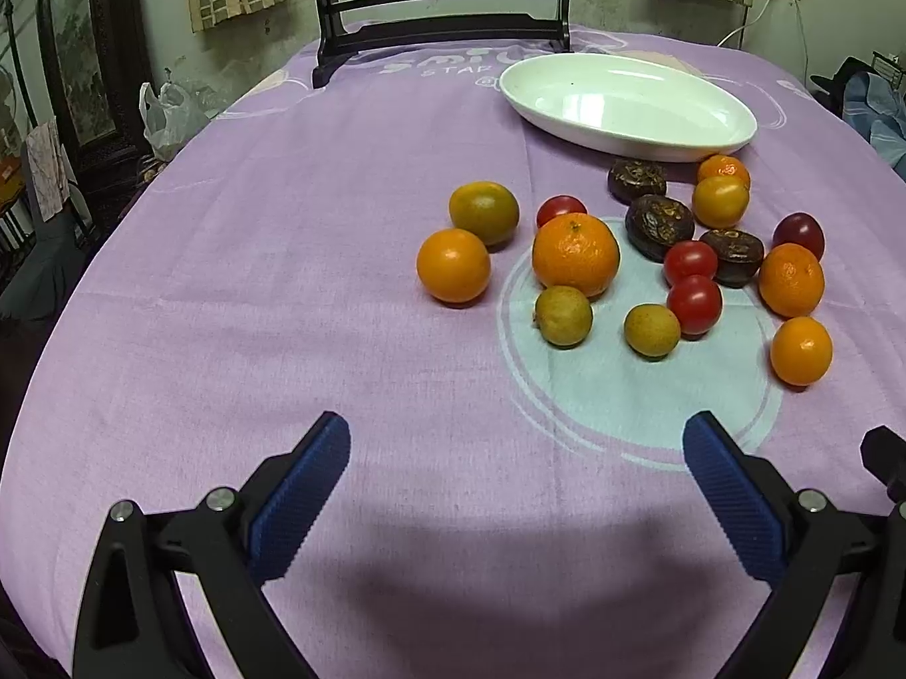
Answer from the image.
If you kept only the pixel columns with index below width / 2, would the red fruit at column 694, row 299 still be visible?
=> no
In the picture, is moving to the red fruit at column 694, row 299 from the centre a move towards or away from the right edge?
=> towards
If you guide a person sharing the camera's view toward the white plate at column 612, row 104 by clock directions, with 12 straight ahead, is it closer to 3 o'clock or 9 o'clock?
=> 3 o'clock
